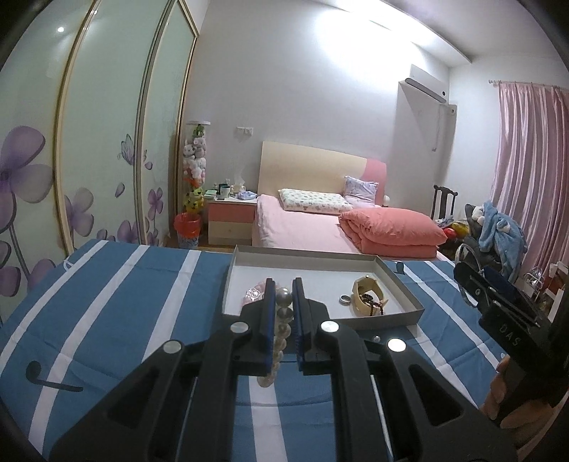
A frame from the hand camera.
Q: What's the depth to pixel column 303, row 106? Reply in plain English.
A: The depth is 6.6 feet.
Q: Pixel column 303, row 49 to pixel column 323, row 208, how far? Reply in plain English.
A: Best guess: 5.9 feet.
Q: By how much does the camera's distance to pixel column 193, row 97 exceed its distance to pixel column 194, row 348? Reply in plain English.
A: Just about 5.7 feet.
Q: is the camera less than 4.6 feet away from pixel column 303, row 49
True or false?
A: false
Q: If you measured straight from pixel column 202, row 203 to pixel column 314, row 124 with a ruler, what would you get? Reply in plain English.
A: It comes to 4.6 feet.
